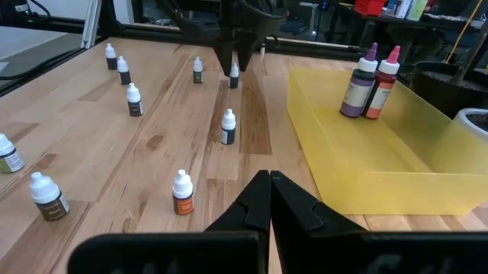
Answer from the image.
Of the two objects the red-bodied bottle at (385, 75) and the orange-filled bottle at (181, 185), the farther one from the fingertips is the red-bodied bottle.
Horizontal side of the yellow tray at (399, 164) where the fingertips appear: left
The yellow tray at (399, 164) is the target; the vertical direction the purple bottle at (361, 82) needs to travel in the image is down.
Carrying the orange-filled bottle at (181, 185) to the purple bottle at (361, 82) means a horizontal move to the right in the frame.
